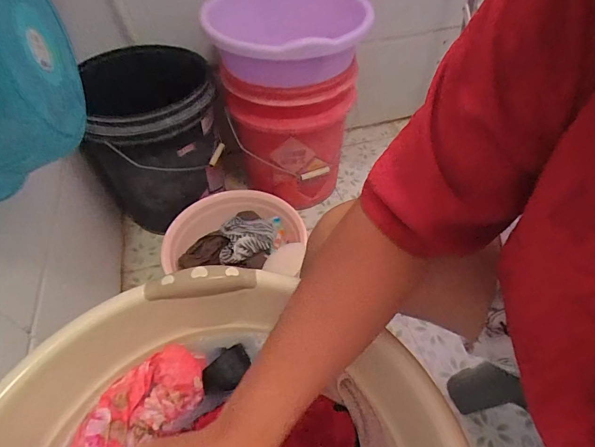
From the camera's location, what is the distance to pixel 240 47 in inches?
26.69

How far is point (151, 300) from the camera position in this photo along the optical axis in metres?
0.392

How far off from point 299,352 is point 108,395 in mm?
253

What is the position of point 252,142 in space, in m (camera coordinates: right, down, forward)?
(-0.106, -0.189, 0.867)

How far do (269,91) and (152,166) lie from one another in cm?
29.8

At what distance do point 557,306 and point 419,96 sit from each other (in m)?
1.131

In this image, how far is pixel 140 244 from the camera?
99.3 centimetres

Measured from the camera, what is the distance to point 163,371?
1.316 ft

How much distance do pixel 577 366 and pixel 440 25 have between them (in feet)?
3.616

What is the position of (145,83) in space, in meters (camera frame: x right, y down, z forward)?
(-0.443, -0.406, 1.078)

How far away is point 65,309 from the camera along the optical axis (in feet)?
2.267

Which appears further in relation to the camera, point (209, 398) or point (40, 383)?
point (209, 398)

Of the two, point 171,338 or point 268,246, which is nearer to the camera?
point 171,338

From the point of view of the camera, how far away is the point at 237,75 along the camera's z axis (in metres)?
0.758

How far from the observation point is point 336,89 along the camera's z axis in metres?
0.777

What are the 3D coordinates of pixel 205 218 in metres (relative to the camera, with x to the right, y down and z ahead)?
(-0.233, -0.014, 0.933)

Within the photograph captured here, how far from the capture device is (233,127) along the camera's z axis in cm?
86.6

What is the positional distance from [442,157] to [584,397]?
0.181 m

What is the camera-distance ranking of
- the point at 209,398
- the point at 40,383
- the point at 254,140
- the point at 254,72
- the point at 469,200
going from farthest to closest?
1. the point at 254,140
2. the point at 254,72
3. the point at 209,398
4. the point at 40,383
5. the point at 469,200

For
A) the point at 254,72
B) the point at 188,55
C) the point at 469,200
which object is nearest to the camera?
the point at 469,200

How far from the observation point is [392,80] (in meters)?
1.153

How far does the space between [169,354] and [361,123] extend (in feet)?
3.311

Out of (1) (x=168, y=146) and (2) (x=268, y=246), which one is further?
(2) (x=268, y=246)
